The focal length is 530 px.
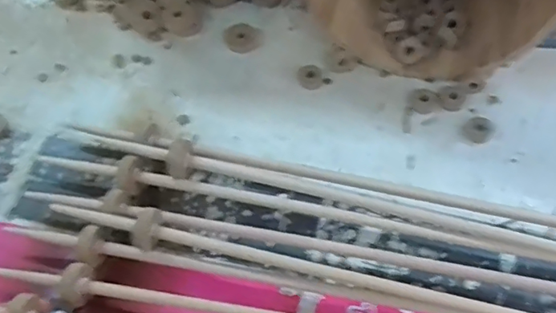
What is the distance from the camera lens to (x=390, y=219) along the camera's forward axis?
1.526ft

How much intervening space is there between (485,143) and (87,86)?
0.40 metres

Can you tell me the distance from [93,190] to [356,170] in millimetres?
247

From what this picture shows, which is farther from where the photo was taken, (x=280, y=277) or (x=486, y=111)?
(x=486, y=111)

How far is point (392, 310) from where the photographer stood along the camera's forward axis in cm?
42.1

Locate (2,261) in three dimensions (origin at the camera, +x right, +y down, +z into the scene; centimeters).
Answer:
(-23.7, 9.2, 47.4)

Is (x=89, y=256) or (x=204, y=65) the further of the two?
(x=204, y=65)

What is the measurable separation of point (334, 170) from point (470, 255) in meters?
0.14

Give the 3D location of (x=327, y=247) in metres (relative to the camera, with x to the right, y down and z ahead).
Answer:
(0.045, 0.081, 0.461)

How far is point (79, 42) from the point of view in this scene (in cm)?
60.1

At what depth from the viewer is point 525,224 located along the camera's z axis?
1.487 feet

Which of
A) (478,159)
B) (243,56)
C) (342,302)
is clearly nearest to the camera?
(342,302)

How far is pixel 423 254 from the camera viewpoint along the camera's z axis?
0.45m

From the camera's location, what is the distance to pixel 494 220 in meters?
0.46

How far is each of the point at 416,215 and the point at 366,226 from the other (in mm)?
46

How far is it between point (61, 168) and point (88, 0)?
0.703 ft

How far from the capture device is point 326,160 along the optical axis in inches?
20.06

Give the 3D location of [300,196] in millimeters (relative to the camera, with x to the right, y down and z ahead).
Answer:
(22, 37, 484)

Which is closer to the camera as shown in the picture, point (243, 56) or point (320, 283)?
point (320, 283)

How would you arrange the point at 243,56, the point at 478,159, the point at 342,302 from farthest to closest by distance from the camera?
the point at 243,56, the point at 478,159, the point at 342,302

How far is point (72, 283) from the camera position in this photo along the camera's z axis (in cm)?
43.2

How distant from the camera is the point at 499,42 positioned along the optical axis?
505mm

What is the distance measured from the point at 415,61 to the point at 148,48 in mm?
284
